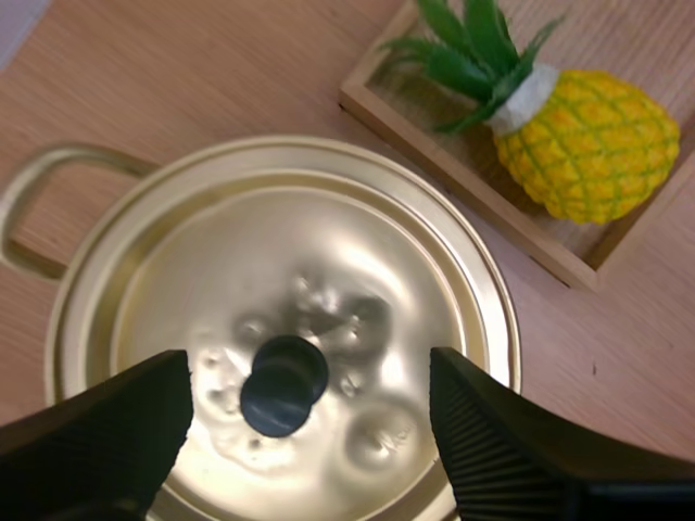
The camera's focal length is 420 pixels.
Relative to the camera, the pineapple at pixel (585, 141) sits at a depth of 0.160 m.
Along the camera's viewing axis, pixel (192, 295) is 0.153 m out.
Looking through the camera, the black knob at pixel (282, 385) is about 0.124 m away.
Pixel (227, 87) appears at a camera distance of 0.216 m.
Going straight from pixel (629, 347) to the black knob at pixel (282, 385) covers 0.205 m.
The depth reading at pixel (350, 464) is 0.159 m.
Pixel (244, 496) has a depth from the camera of 0.160 m.
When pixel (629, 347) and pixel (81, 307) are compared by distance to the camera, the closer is pixel (81, 307).
